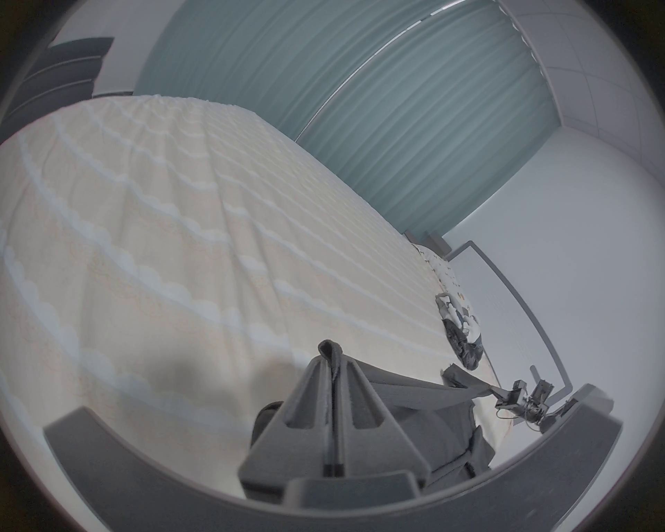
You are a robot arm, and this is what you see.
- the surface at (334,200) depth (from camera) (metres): 0.61
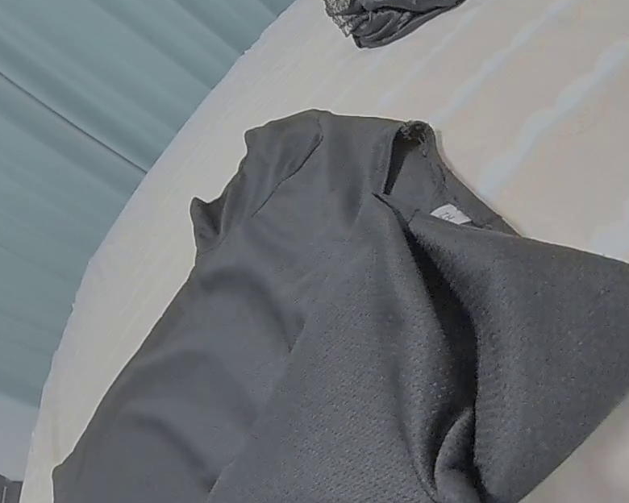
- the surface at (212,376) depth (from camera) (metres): 0.28
